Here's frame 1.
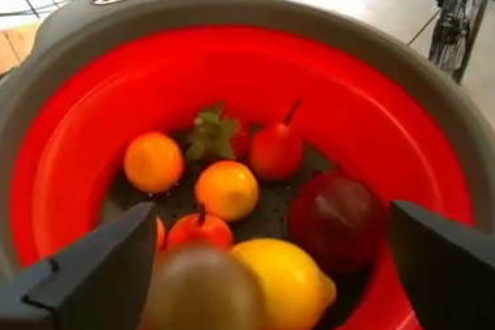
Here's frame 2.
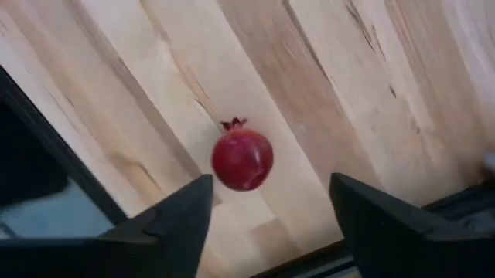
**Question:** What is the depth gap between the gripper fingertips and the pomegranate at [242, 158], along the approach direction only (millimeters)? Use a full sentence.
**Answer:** To be level with the pomegranate at [242, 158], the gripper must still advance 66 mm.

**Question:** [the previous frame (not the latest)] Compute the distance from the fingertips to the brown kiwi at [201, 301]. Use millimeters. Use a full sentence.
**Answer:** The brown kiwi at [201, 301] is located 52 mm from the end effector's fingertips.

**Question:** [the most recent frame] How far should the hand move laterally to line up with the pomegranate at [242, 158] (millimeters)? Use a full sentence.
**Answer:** I need to move sideways to line up with the pomegranate at [242, 158], and the move is 18 mm left.

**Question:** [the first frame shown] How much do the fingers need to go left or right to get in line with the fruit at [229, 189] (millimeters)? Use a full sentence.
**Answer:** Measured left/right from the fingertips, the fruit at [229, 189] sits 16 mm left.

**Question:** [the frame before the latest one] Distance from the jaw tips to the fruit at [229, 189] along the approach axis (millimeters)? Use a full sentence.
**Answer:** Moving straight along its axis, the tool tip reaches the level of the fruit at [229, 189] after 91 mm.

